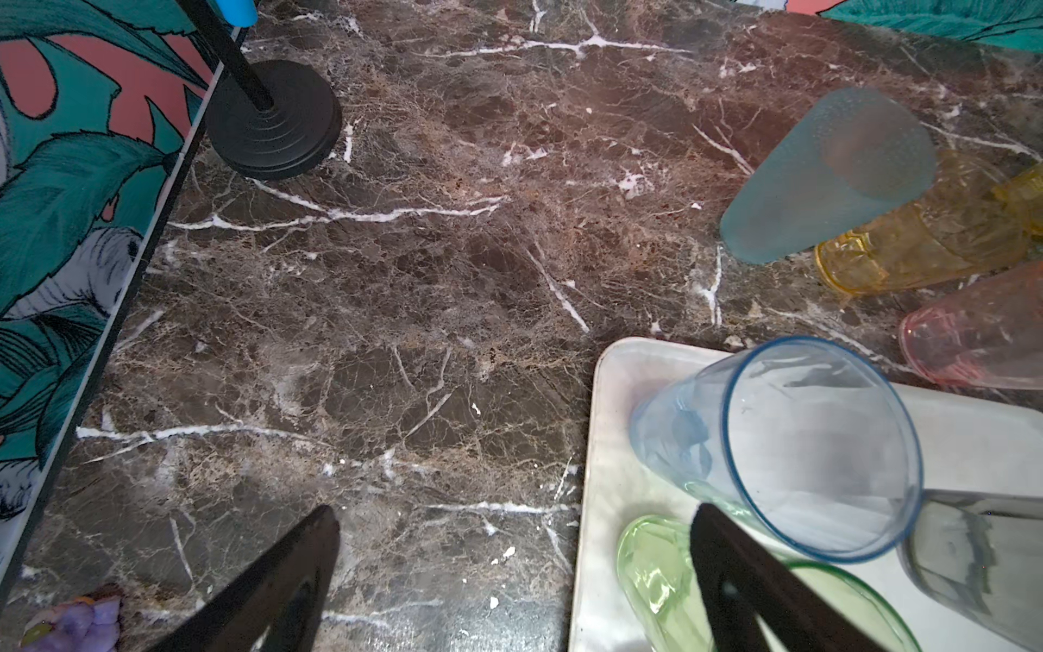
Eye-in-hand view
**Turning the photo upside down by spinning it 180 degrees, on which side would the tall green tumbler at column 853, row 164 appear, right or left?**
Left.

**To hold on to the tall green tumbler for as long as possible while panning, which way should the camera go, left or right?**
Right.

